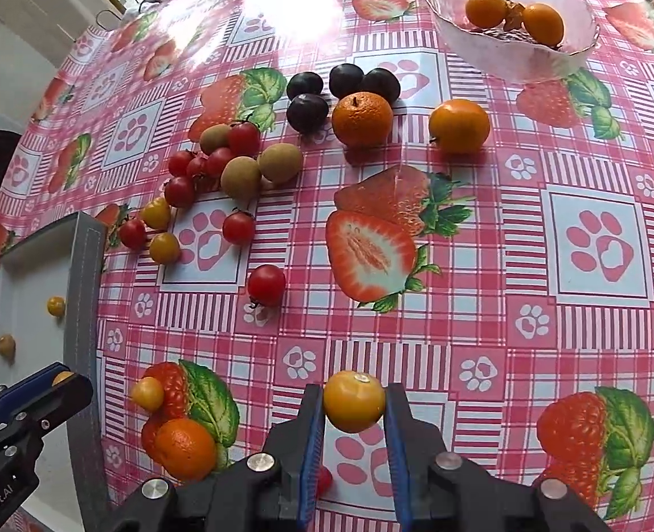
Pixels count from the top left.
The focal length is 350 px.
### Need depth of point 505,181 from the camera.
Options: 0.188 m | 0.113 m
0.188 m

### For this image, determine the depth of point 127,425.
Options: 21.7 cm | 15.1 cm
21.7 cm

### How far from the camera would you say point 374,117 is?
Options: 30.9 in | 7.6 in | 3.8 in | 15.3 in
7.6 in

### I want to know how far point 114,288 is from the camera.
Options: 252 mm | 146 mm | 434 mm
252 mm

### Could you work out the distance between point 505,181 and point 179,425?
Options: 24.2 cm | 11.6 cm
24.2 cm

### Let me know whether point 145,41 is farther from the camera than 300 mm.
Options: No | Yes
Yes

